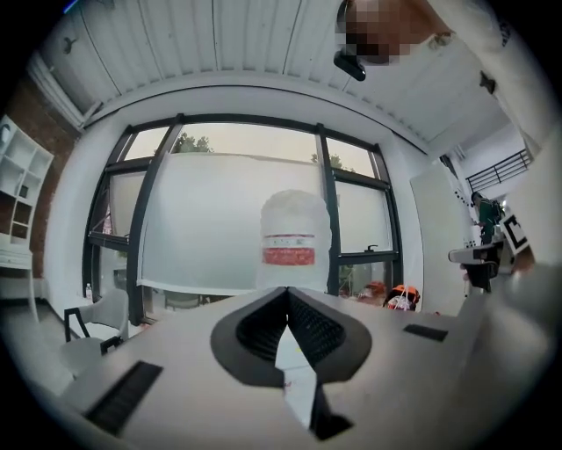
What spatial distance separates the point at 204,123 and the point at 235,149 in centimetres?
62.7

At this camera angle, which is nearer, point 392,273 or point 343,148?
point 392,273

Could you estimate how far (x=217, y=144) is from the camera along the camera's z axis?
45.45 inches

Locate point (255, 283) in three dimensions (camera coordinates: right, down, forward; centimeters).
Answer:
(-21.3, 45.2, 94.4)

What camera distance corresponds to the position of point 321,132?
4.243 ft

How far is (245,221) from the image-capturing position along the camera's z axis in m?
1.025

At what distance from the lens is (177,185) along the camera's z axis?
985 mm

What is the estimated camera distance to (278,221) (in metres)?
0.434

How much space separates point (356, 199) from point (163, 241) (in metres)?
1.805

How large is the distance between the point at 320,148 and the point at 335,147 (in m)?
0.328

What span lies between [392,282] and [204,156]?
93.07 inches

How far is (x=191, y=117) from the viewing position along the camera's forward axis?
112.3 centimetres

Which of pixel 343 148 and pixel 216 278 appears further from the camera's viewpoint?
pixel 343 148

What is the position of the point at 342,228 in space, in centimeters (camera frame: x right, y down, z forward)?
(54.0, 3.6, 113.8)

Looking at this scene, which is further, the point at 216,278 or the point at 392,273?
the point at 392,273

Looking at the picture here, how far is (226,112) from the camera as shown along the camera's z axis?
117.8cm

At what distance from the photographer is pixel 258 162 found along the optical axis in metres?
1.158

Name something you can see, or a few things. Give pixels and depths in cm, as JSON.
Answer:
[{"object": "distant bottle", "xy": [297, 236], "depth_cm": 41.9}]
